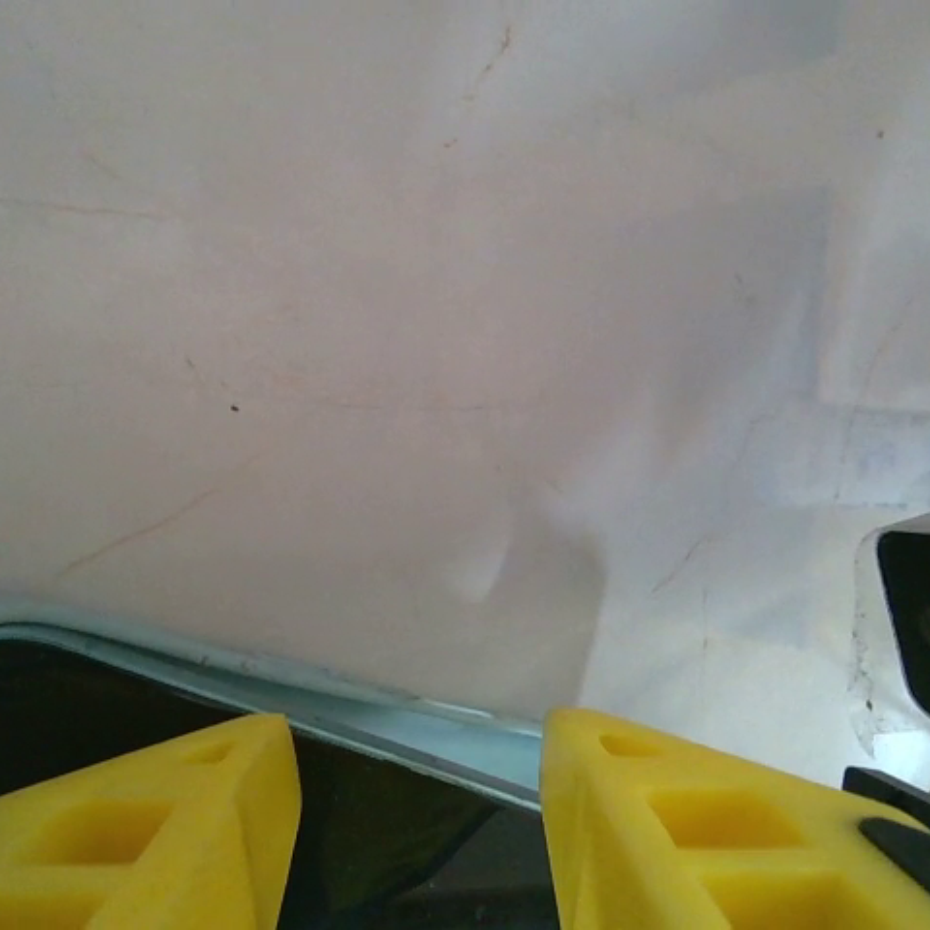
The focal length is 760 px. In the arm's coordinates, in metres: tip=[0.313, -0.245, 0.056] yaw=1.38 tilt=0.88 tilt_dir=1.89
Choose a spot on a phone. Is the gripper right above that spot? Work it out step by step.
Phone: at (70, 708)
Going straight down, the gripper lands at: (230, 674)
Offset right in the image ≈ -0.027 m
Offset up in the image ≈ 0.003 m
Image right, in the arm's axes = (cos(yaw), sin(yaw)) = (cos(1.38), sin(1.38)) = (0.190, 0.982)
Image up, in the arm's axes = (-sin(yaw), cos(yaw)) = (-0.982, 0.190)
Move = offset right · image right + offset up · image up = -0.027 · (0.190, 0.982) + 0.003 · (-0.982, 0.190) = (-0.008, -0.026) m
New position = tip + move = (0.313, -0.245) + (-0.008, -0.026) = (0.305, -0.271) m
Length of the move = √((-0.008)² + (-0.026)²) = 0.027 m
Lined up (within 0.02 m)? 0.027 ≥ 0.02, so no
